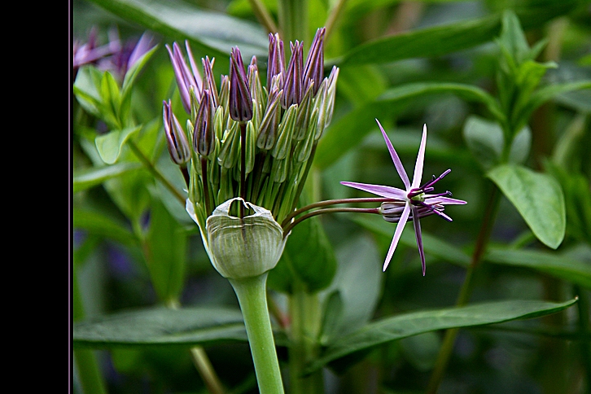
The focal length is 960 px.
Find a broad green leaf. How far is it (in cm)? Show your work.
Pixel: (435, 323)
Opposite edges: (305, 369), (574, 299)
Apparent span = √((574 − 305)² + (369 − 299)²) = 278 px
Physical span ≈ 7.1 cm
Distance from the camera = focal length × physical span ÷ apparent span = 960 × 7.1 ÷ 278 = 24.5 cm
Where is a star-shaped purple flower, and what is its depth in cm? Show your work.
Pixel: (409, 196)
Opposite edges: (377, 120), (422, 274)
Apparent span = √((422 − 377)² + (274 − 120)²) = 160 px
Physical span ≈ 3.5 cm
Distance from the camera = focal length × physical span ÷ apparent span = 960 × 3.5 ÷ 160 = 21.0 cm
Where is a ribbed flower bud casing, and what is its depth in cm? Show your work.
Pixel: (204, 127)
Opposite edges: (202, 156), (207, 89)
Apparent span = √((207 − 202)² + (156 − 89)²) = 67 px
Physical span ≈ 1.4 cm
Distance from the camera = focal length × physical span ÷ apparent span = 960 × 1.4 ÷ 67 = 20.1 cm
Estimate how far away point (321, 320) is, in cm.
27.9
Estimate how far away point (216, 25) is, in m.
0.28
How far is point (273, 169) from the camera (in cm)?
20.9
